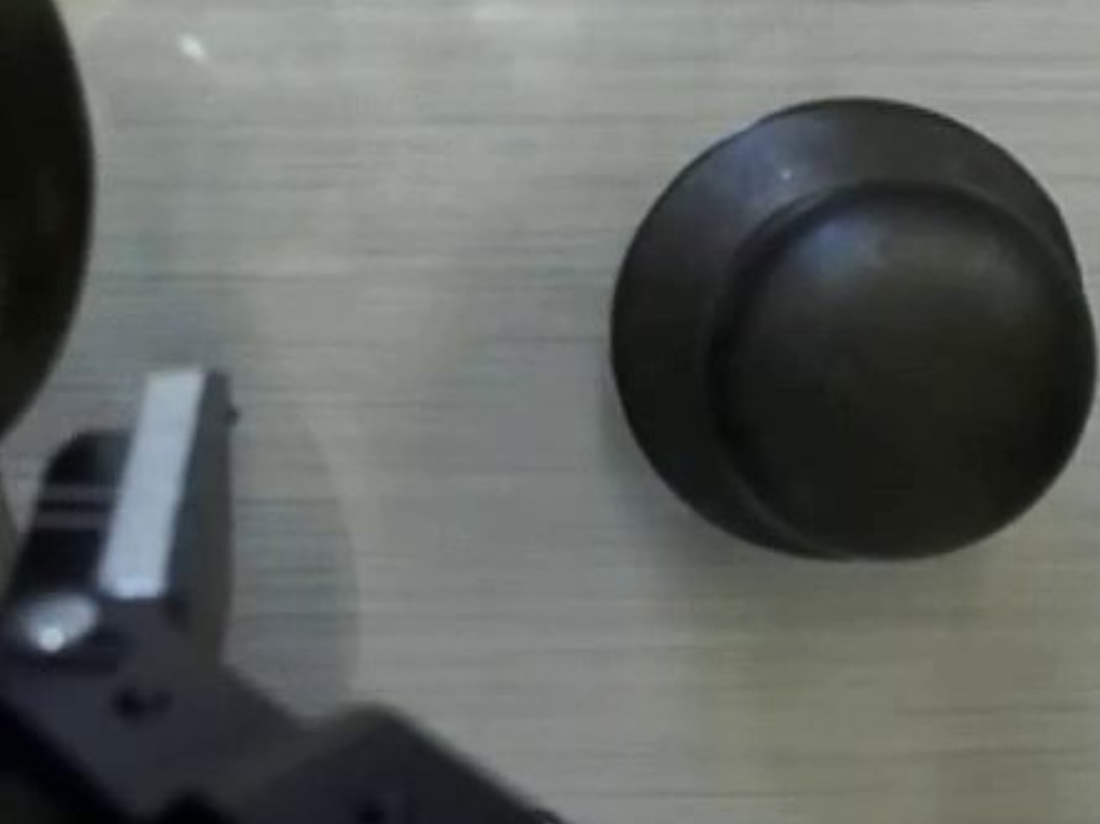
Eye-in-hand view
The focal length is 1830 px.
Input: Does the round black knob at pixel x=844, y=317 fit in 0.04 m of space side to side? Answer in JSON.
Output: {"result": false}
